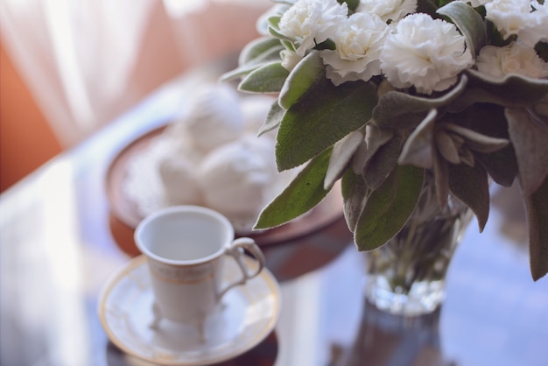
Prompt: Width of the fuzzy green leaf seen at x=322, y=120 please. Measure in centimetres. Use a full sentence.
Response: The breadth of the fuzzy green leaf seen at x=322, y=120 is about 3.3 centimetres.

Prompt: Is the white carnation flower seen at x=425, y=54 small enough across to fit a 3 centimetres opening?
Response: No

Prompt: What does the lamb's ear leaf seen at x=389, y=207 measure across? Measure in centimetres. Use a full sentence.
Response: In reality, the lamb's ear leaf seen at x=389, y=207 is 2.6 centimetres wide.

Prompt: How far back from the lens is the white espresso cup? Measure in centimetres. Use a full sentence.
Response: Judging by eye, the white espresso cup is 67.1 centimetres from the camera.

Prompt: Camera-to-glass vase range? Measure in centimetres. Use a full sentence.
Response: The distance between the camera and the glass vase comes out to 70.2 centimetres.

